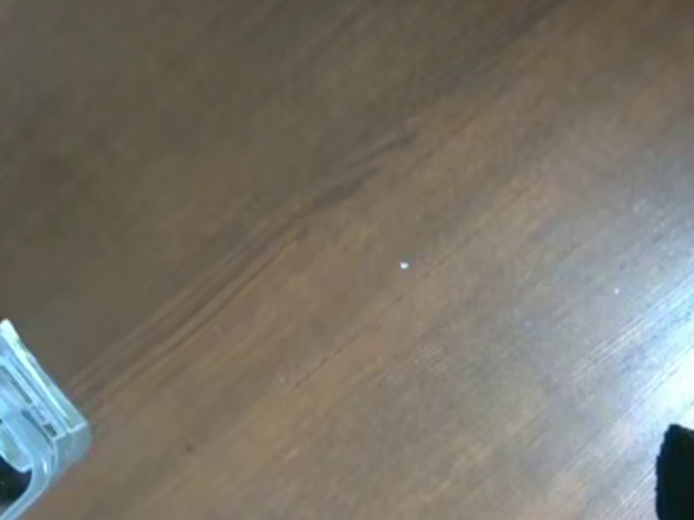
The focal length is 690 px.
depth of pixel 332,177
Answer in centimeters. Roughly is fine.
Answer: 47 cm or so.
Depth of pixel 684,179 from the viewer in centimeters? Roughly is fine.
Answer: Depth: 46 cm.
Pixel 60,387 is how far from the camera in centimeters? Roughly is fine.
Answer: It's about 46 cm away.
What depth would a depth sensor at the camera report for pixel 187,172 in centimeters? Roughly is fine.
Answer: Pixel 187,172 sits about 47 cm away.
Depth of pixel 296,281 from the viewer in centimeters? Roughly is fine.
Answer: 46 cm from the camera.
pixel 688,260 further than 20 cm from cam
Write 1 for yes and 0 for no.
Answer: 1
